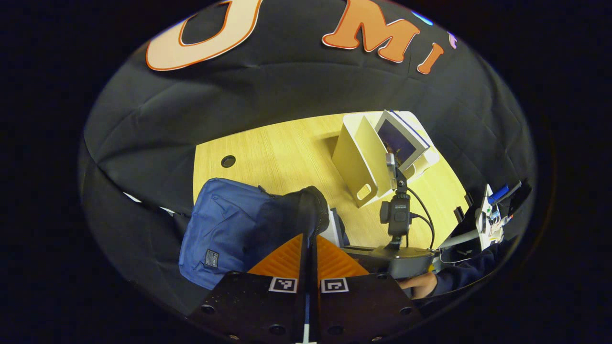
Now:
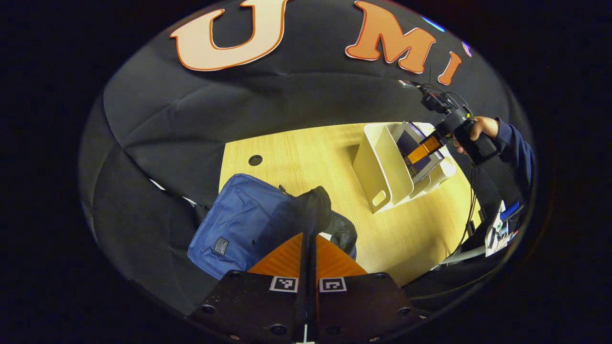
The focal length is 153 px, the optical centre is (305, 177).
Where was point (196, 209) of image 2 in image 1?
[175, 218]
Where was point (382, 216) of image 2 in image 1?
[368, 210]
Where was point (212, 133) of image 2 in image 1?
[180, 136]
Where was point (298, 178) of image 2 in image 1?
[275, 177]
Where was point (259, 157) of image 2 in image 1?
[232, 158]
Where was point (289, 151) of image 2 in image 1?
[263, 148]
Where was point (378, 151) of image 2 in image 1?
[360, 143]
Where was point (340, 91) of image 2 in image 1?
[315, 82]
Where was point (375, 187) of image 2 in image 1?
[359, 180]
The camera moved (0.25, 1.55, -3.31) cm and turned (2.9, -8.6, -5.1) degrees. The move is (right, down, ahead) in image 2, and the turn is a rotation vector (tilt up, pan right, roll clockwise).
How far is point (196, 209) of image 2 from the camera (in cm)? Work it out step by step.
In image 1: (175, 218)
Lens distortion: too large to triangulate
Depth ≈ 71.0 cm
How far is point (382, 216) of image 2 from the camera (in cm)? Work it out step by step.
In image 1: (368, 210)
Lens distortion: too large to triangulate
Depth ≈ 44.1 cm
